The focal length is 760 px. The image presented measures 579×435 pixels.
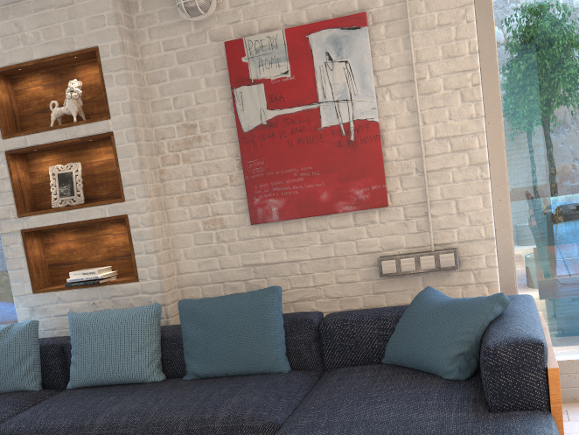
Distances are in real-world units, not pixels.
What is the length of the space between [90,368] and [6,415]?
457 millimetres

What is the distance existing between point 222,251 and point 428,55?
4.81 feet

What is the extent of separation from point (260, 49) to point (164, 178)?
862 mm

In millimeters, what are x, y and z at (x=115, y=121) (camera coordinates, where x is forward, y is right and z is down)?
(4154, -924, -504)

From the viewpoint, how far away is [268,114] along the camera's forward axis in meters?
4.09

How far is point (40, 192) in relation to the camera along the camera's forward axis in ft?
14.8

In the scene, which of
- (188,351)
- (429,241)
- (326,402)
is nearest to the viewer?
(326,402)

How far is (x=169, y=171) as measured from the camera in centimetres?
429

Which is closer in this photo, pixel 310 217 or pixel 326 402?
pixel 326 402

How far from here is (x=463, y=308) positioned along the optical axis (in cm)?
317

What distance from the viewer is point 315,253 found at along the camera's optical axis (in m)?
4.10

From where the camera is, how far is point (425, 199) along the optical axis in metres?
3.94

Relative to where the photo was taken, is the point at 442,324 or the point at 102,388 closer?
the point at 442,324

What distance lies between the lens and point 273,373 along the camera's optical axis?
3.54m

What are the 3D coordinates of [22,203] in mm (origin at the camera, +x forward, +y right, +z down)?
(4389, -1529, -78)

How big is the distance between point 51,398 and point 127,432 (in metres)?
0.78

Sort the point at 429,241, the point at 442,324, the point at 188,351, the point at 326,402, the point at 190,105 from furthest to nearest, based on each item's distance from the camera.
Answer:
the point at 190,105 → the point at 429,241 → the point at 188,351 → the point at 442,324 → the point at 326,402

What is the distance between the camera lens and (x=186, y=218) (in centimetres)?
428

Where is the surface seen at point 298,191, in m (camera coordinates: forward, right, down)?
(4.07, 0.05, -0.13)

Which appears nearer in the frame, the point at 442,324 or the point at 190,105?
the point at 442,324

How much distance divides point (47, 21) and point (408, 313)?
246cm

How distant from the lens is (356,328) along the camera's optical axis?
3.61 meters

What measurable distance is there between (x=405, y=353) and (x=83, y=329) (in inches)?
65.4
